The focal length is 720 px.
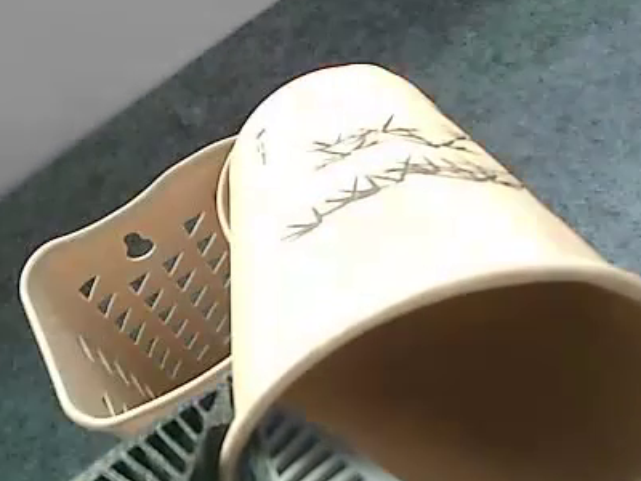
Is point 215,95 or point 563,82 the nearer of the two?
point 563,82

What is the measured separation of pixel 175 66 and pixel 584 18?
10.05 inches

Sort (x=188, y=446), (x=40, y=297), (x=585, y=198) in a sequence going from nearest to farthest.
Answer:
(x=188, y=446), (x=40, y=297), (x=585, y=198)

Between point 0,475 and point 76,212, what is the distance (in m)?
0.166

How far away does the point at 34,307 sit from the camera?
237 mm

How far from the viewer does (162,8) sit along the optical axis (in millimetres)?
458

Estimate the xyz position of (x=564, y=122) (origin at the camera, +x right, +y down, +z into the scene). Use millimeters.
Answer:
(134, -64, 421)

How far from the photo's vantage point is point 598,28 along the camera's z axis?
0.449m

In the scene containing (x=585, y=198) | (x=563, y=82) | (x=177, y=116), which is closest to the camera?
(x=585, y=198)

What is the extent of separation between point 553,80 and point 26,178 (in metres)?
0.334

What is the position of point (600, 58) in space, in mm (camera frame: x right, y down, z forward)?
(158, -102, 439)

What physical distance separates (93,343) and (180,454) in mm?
181

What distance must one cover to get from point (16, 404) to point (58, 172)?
0.521ft

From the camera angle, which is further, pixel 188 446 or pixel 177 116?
pixel 177 116

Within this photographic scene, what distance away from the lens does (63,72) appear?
443 mm

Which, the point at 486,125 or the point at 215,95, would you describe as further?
the point at 215,95

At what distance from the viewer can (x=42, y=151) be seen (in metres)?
0.470

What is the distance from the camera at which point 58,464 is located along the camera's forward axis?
37.1 centimetres

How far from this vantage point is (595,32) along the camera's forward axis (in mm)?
448

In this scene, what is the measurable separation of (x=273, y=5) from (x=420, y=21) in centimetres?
10.3

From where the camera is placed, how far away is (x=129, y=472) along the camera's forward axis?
104mm

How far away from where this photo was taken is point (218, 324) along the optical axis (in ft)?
1.117

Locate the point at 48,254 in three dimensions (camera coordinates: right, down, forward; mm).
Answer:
(-97, 5, 251)
